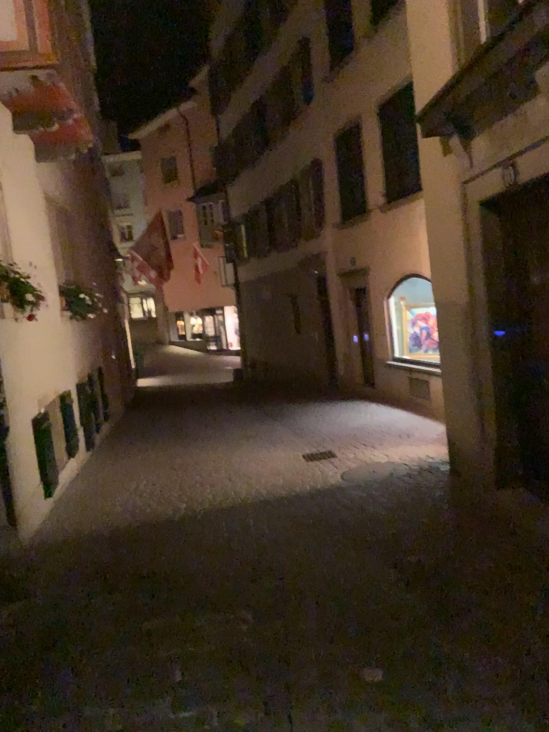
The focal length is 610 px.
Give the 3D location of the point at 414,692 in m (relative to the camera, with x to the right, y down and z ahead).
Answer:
(0.58, 1.36, 2.48)

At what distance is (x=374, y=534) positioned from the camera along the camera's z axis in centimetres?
441

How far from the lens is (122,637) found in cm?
324

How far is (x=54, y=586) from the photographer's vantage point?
405 cm

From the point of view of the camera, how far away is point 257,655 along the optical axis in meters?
2.92

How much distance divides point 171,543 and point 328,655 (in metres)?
2.18

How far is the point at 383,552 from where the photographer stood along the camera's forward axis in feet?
13.3

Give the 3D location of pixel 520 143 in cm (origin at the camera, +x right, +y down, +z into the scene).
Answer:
(155, -135, 383)

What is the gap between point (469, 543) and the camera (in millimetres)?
4020

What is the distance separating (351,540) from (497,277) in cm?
225

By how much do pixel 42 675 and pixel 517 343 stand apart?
3892mm

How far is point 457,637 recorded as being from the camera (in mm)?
2869

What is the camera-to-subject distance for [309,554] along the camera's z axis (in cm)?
419

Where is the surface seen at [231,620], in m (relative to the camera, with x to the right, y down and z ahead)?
(-0.22, 1.42, 3.30)

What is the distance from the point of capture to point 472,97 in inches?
163

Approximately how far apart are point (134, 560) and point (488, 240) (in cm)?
353
